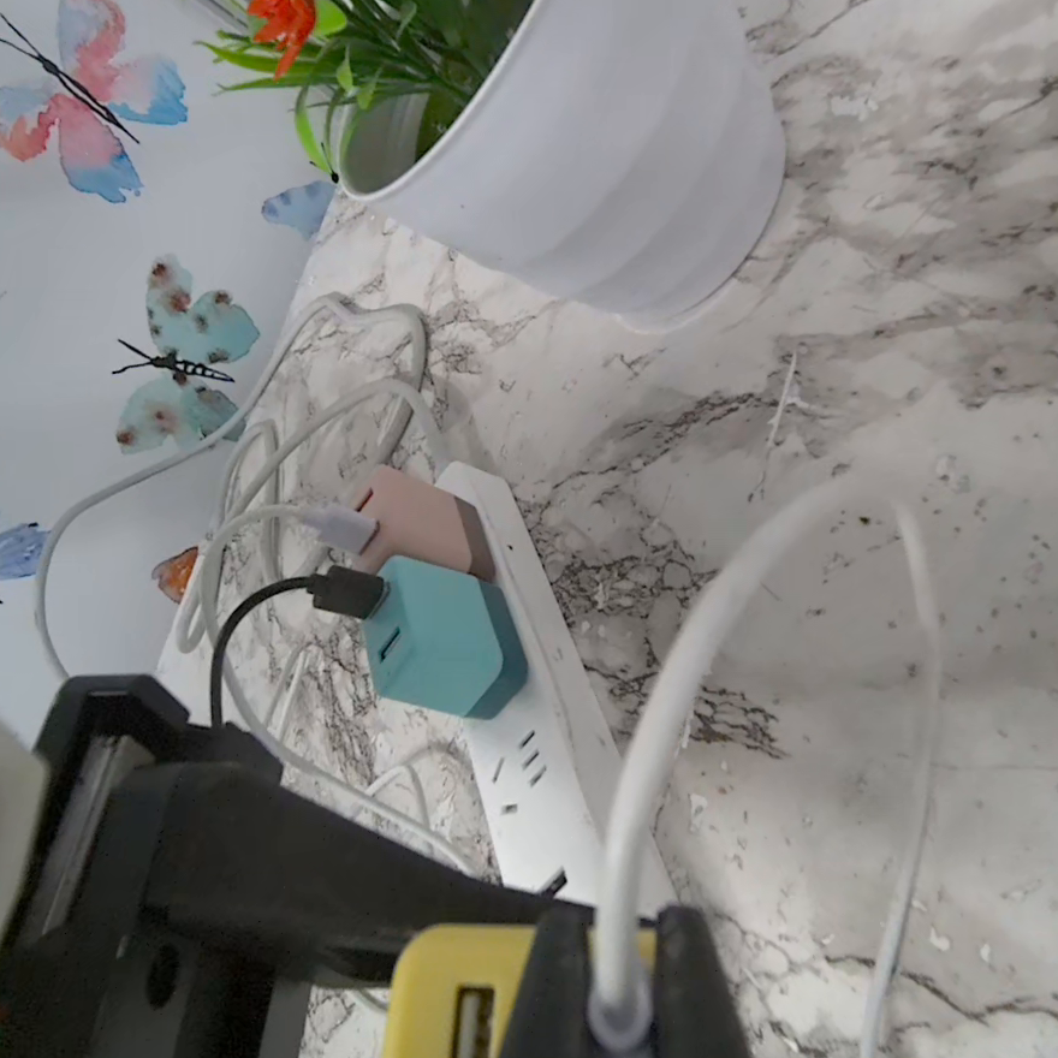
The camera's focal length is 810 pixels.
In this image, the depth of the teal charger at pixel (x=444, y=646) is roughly 248mm.
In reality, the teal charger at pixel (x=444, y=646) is 52mm wide.
